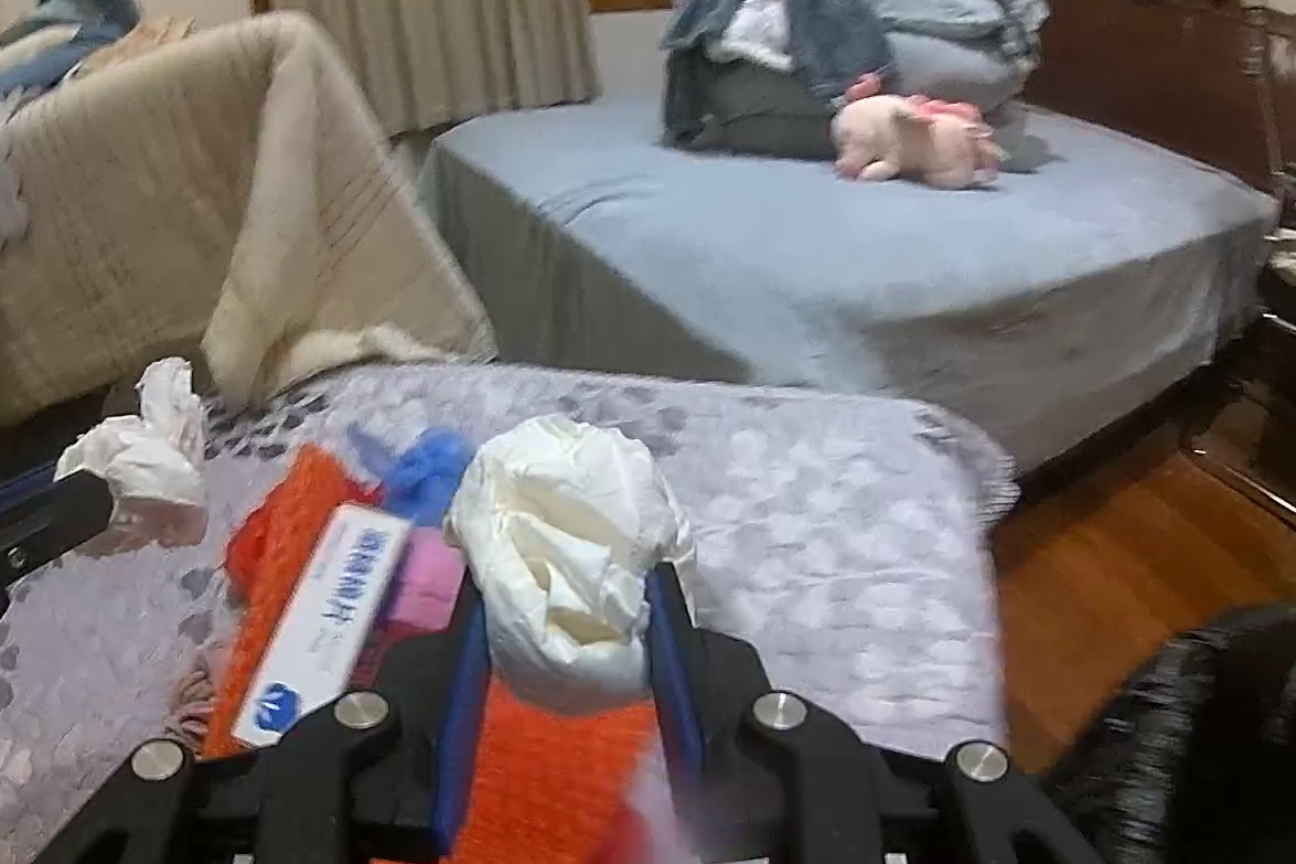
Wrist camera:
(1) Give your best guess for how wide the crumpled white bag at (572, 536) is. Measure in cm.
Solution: around 3.9 cm
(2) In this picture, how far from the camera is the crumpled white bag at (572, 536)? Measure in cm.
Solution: around 11.9 cm
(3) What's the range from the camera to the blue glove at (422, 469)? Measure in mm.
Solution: around 315 mm
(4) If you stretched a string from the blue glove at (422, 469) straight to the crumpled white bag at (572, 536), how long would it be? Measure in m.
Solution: around 0.208 m
